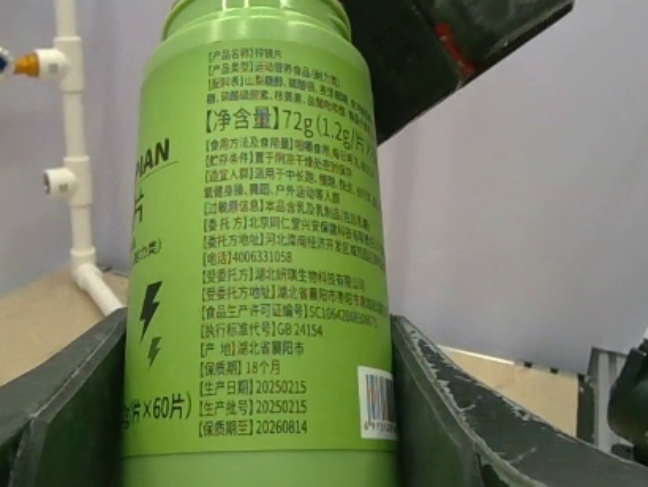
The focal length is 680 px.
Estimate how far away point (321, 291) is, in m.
0.111
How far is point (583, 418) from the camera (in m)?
0.679
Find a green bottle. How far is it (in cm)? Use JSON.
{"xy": [258, 408], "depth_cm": 10.2}
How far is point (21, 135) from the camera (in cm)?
89.6
